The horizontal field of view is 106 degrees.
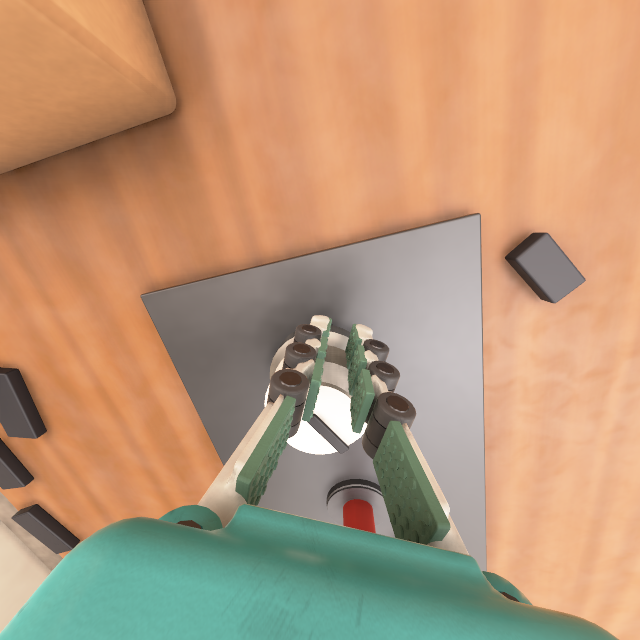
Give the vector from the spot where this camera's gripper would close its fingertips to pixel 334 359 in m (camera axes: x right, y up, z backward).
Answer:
(-0.002, -0.009, -0.010)

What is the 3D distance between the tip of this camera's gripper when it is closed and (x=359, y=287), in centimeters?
6.0

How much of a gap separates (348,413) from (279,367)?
5.7 cm

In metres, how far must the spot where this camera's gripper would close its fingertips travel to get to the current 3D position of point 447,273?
0.103

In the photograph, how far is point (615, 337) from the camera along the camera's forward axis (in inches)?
7.81

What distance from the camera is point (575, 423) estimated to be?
22.9 cm

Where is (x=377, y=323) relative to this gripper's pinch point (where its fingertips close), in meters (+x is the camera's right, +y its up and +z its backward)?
(0.035, 0.014, -0.047)

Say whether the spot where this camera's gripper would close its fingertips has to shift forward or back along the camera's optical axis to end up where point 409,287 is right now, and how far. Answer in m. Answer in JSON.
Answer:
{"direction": "forward", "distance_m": 0.035}

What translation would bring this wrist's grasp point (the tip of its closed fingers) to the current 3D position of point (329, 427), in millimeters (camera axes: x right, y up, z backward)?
(-5, -52, -7)

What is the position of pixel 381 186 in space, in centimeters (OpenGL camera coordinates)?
(4.4, 9.6, -17.2)

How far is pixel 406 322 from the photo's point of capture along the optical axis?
0.634ft

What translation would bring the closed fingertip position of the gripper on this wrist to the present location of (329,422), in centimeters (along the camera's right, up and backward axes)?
(-0.5, -4.9, -0.6)

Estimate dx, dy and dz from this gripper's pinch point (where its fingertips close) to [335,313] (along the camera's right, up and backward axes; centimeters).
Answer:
(0.1, 2.2, -4.6)

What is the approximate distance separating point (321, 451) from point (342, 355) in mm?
67

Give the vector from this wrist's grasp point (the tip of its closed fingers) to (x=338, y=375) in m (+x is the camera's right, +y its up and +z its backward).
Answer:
(0.000, -0.018, -0.003)

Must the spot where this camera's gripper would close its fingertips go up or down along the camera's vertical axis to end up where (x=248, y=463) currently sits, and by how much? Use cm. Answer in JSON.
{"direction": "down", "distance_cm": 1.8}

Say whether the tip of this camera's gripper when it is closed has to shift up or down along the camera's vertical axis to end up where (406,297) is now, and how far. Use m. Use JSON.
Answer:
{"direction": "up", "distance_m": 0.035}

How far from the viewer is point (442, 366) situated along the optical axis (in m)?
0.204

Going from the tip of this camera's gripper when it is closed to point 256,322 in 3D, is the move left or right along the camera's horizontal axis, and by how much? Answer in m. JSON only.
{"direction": "left", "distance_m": 0.065}

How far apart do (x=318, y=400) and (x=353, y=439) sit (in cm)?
3.8
